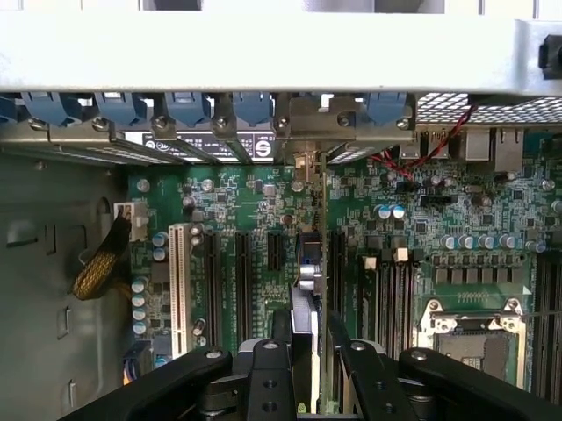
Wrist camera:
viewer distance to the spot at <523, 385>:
23.9 cm
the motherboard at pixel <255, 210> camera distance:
22.7 cm
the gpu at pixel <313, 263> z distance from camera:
14.8 cm
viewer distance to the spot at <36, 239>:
14.9 cm
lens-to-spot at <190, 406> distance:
9.2 cm
